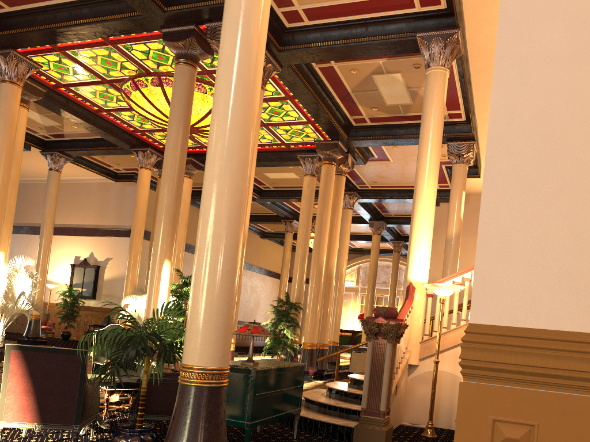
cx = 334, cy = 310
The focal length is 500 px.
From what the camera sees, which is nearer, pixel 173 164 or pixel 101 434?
pixel 101 434

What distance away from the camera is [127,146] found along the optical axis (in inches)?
556

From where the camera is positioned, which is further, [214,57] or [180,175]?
[214,57]

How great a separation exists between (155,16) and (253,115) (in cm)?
554

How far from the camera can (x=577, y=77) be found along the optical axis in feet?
5.55

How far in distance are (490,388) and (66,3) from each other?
973 cm

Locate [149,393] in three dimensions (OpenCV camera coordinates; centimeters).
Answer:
(-181, 82, 495)

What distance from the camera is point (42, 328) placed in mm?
17686

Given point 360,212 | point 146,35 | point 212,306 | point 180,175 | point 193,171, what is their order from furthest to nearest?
1. point 360,212
2. point 193,171
3. point 146,35
4. point 180,175
5. point 212,306

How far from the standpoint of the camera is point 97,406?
4689 mm

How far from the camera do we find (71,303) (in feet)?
60.0

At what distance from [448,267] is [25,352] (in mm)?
9123

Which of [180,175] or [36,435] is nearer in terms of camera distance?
[36,435]

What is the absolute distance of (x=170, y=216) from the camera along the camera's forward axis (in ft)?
26.4

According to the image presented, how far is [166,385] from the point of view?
4.99 metres

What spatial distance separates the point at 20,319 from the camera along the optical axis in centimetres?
2008

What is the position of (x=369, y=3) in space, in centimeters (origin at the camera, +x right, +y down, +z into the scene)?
(45, -461, 751)

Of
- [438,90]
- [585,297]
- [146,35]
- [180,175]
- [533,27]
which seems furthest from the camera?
[146,35]

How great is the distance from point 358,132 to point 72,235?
13155 millimetres

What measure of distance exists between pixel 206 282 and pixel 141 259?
53.4ft

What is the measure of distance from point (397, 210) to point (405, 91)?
9661 mm

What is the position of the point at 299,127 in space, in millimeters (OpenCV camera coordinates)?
(-930, -4514, 12364)

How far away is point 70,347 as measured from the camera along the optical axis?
15.3 m
